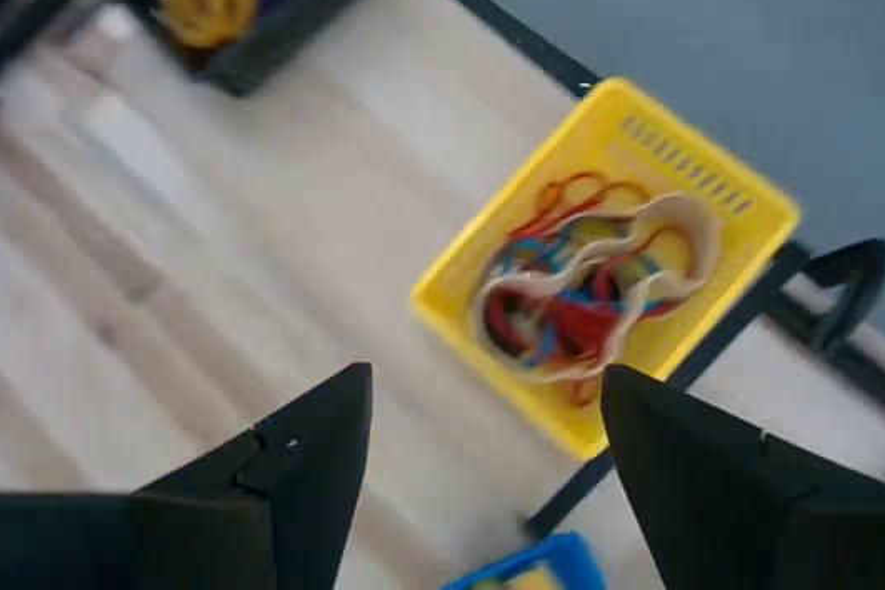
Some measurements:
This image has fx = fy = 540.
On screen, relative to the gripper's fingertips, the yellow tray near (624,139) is higher.
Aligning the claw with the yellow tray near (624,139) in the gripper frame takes 8.6 centimetres to the right and 3.2 centimetres up.
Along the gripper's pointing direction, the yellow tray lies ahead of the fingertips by 19.4 centimetres.
